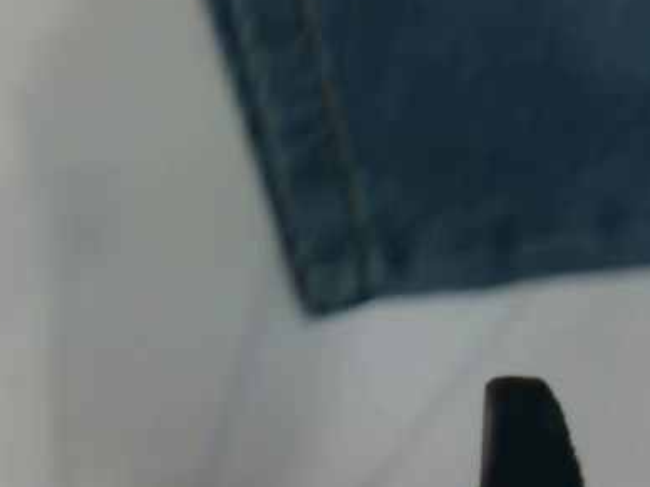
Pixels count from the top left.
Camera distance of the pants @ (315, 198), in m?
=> Maybe 0.268 m.
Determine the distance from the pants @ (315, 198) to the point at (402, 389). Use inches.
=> Around 2.6 in, point to point.
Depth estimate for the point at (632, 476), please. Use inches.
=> Around 12.6 in.
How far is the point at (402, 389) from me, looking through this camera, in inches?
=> Roughly 11.7 in from the viewpoint.
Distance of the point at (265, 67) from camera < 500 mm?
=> Yes.
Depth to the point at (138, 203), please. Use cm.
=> The camera is 26.8 cm from the point at (138, 203).
